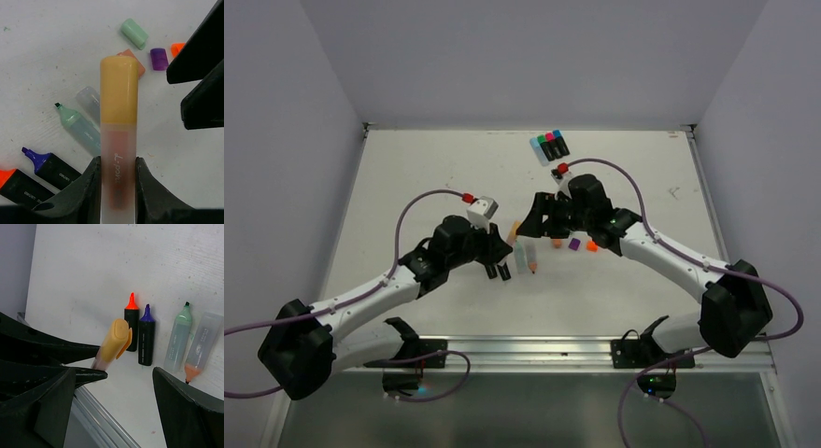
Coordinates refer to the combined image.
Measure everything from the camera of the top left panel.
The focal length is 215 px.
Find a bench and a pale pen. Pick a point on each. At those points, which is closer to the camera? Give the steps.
Bench: pixel (17, 63), depth ≈ 24.5 cm
Pale pen: pixel (118, 202), depth ≈ 14.1 cm
Depths: 14.1 < 24.5
Answer: pale pen
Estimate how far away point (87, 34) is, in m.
0.290
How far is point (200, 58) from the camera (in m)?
0.151
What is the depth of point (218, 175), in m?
0.339
